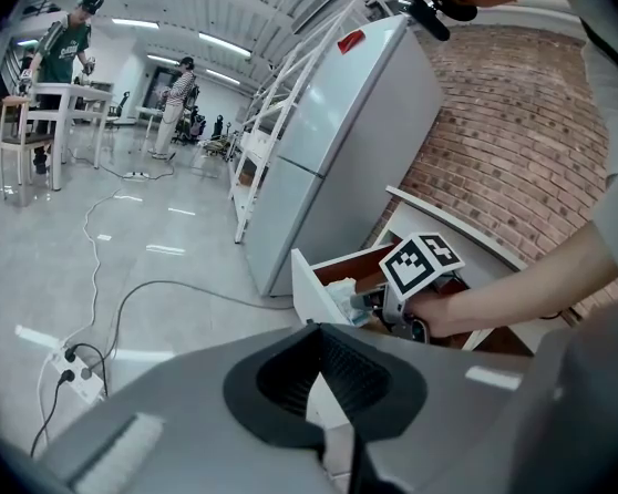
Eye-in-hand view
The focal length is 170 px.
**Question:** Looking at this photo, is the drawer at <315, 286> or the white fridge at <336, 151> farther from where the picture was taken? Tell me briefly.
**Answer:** The white fridge, it's more distant.

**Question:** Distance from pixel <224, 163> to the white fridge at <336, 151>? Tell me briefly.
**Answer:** I get 4005 mm.

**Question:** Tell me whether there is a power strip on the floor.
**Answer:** Yes, at the lower left.

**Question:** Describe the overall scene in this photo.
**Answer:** A tilted, wide-angle view shows a bright indoor room with a glossy pale floor, a brick-patterned wall and long ceiling lights. On the right, a person's arm holds a device with black-and-white square markers over an open drawer, beside a tall refrigerator. People stand near white tables in the background, and cables run across the floor.

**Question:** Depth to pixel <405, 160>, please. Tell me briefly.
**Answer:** The depth is 735 mm.

